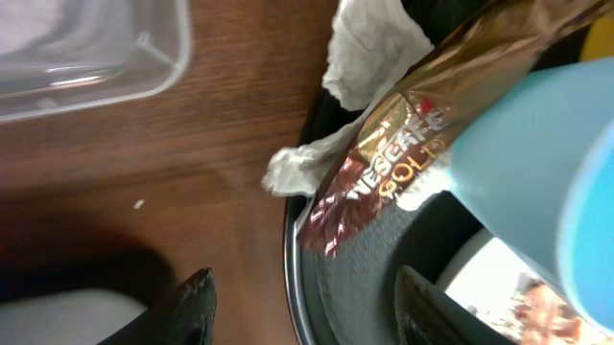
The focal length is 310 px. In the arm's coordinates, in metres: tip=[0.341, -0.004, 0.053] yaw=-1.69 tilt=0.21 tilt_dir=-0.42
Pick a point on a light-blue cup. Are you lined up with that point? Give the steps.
Light-blue cup: pixel (531, 168)
Where the gripper would land: (301, 244)
Gap right in the image ≈ 0.061 m
Gap up in the image ≈ 0.038 m
Image right, in the arm's axes = (cos(yaw), sin(yaw)) = (cos(-1.69), sin(-1.69)) = (-0.119, -0.993)
Image up, in the arm's axes = (-sin(yaw), cos(yaw)) = (0.993, -0.119)
Move = gap right × image right + gap up × image up = 0.061 × (-0.119, -0.993) + 0.038 × (0.993, -0.119) = (0.030, -0.065) m
Target = tip + move = (0.341, -0.004) + (0.030, -0.065) = (0.371, -0.069) m
Distance to move = √(0.030² + (-0.065)²) = 0.072 m
Lined up (within 0.02 m)? 0.072 ≥ 0.02, so no
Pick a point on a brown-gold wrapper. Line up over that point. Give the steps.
Brown-gold wrapper: pixel (465, 75)
Where the gripper would land: (301, 244)
Gap right in the image ≈ 0.052 m
Gap up in the image ≈ 0.063 m
Image right, in the arm's axes = (cos(yaw), sin(yaw)) = (cos(-1.69), sin(-1.69)) = (-0.119, -0.993)
Image up, in the arm's axes = (-sin(yaw), cos(yaw)) = (0.993, -0.119)
Move = gap right × image right + gap up × image up = 0.052 × (-0.119, -0.993) + 0.063 × (0.993, -0.119) = (0.056, -0.059) m
Target = tip + move = (0.341, -0.004) + (0.056, -0.059) = (0.397, -0.063) m
Distance to move = √(0.056² + (-0.059)²) = 0.081 m
Lined up to begin with (within 0.02 m)? 0.081 ≥ 0.02, so no
